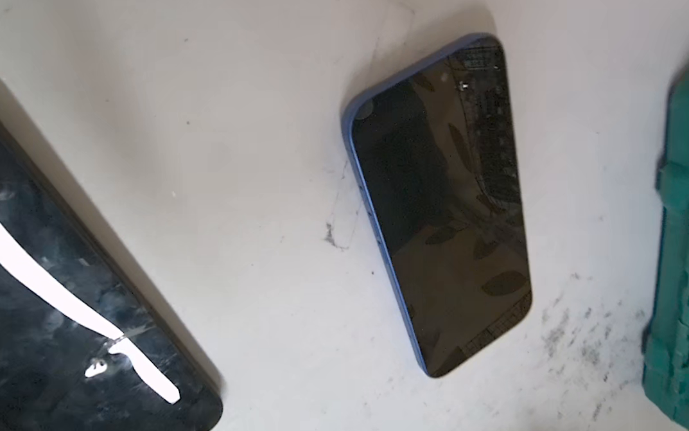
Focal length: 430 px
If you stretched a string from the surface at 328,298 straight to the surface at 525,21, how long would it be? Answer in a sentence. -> Taking depth into account, the surface at 328,298 and the surface at 525,21 are 5.4 in apart.
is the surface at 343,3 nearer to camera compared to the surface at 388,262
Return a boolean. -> True
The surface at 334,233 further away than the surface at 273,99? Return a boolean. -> True
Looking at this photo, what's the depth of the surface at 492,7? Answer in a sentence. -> The surface at 492,7 is at a depth of 7.0 in.
